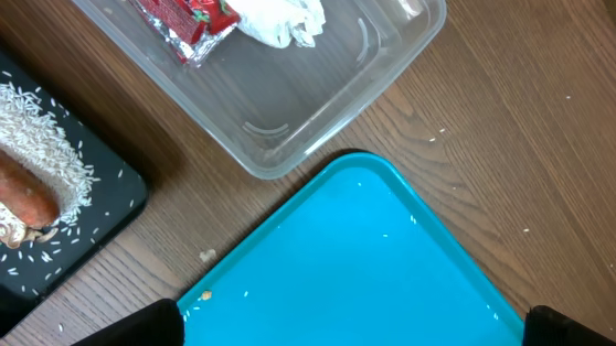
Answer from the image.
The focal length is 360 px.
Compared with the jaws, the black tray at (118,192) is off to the left.
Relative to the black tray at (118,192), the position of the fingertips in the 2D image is lower.
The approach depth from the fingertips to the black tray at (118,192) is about 20 cm.
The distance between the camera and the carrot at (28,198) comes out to 28 cm.
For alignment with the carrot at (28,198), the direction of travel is left.
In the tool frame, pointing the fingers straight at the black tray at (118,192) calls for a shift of 20 cm to the left and 6 cm down.
